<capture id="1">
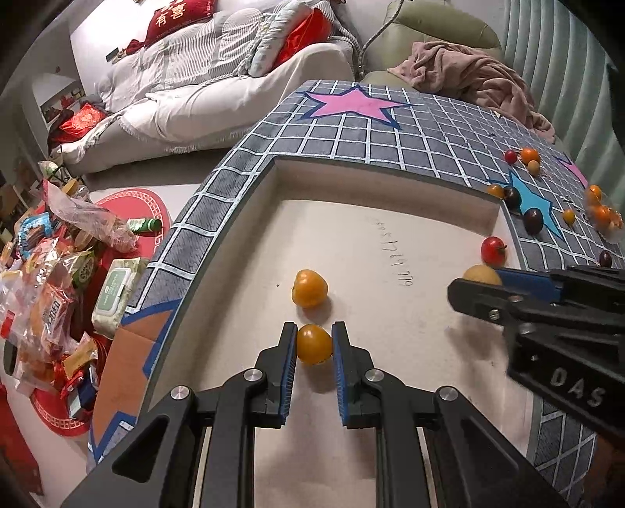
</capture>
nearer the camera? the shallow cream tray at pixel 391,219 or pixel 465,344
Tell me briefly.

The closer one is pixel 465,344.

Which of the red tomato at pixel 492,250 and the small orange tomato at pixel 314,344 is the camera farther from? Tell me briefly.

Farther: the red tomato

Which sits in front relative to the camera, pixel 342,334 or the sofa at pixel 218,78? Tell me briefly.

That's pixel 342,334.

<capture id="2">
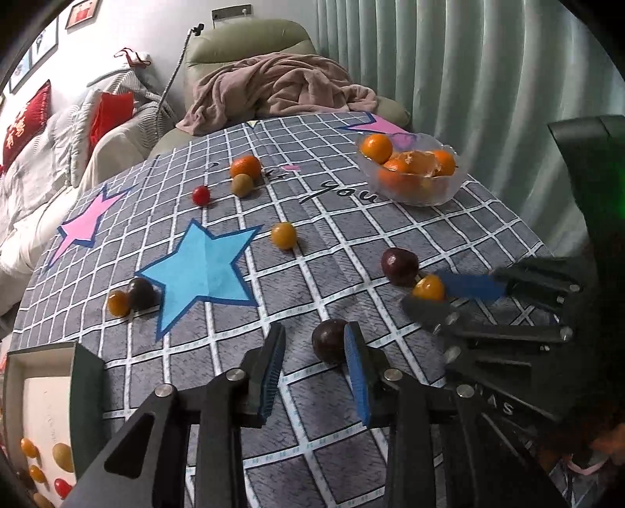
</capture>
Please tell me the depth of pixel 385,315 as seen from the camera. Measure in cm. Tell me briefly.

Close to 15.7 centimetres.

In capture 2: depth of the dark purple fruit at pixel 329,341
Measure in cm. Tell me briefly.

The camera is 12.7 centimetres from the dark purple fruit at pixel 329,341.

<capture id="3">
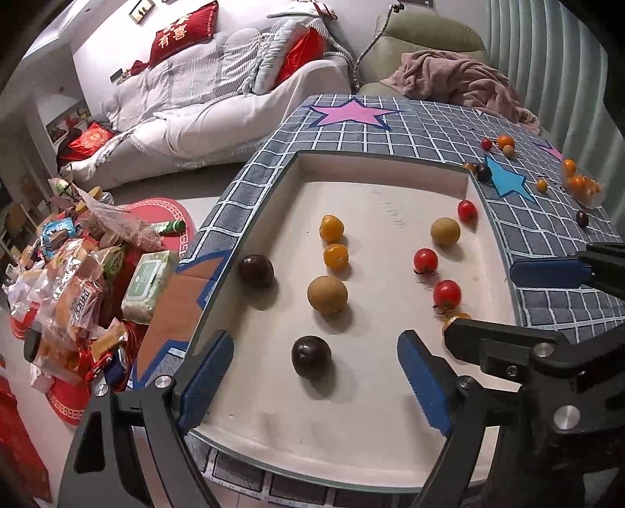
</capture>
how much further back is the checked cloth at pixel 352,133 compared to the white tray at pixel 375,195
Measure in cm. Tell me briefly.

Roughly 11.7 centimetres farther from the camera.

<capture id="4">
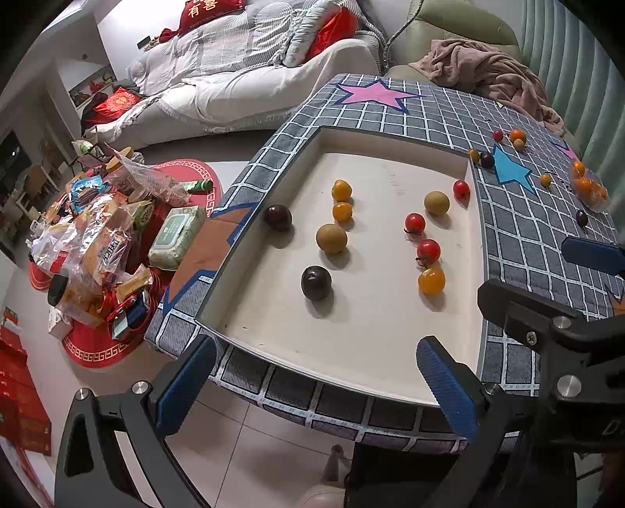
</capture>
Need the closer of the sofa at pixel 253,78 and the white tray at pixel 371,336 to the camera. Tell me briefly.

The white tray is in front.

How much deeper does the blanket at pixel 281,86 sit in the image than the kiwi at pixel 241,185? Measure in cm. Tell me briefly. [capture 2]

By about 42.6 centimetres.

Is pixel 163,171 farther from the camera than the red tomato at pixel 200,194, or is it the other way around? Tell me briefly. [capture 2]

Pixel 163,171, by depth.

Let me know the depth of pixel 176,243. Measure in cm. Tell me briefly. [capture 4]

Its depth is about 43.7 centimetres.

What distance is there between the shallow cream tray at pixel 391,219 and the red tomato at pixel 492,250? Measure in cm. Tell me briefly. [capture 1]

About 8.8 centimetres.

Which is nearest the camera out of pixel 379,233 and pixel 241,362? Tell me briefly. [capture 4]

Going with pixel 241,362.

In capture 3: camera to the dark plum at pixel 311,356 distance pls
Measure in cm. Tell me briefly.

Roughly 13.3 centimetres from the viewpoint.

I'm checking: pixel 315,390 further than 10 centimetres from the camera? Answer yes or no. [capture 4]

Yes

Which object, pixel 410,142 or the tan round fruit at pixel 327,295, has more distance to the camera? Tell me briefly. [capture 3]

Pixel 410,142 is the more distant one.

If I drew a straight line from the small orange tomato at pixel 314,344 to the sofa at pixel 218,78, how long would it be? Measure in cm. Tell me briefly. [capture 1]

Around 147.1 centimetres, point to point.

